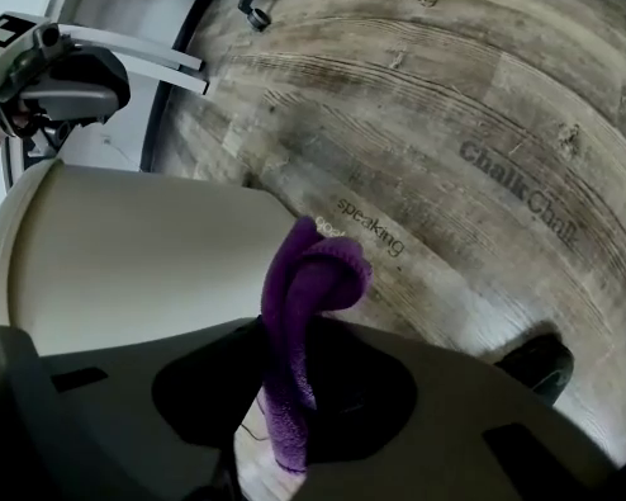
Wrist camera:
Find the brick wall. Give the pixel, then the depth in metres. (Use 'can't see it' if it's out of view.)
can't see it
Find a purple cloth and give the pixel. (Use 'can't see it' if it's out of view.)
<314, 272>
How far is the bin wall at pixel <131, 264> from where the picture was taken, in metres? (Use 'can't see it' if it's out of view.)
Its depth is about 0.124 m.
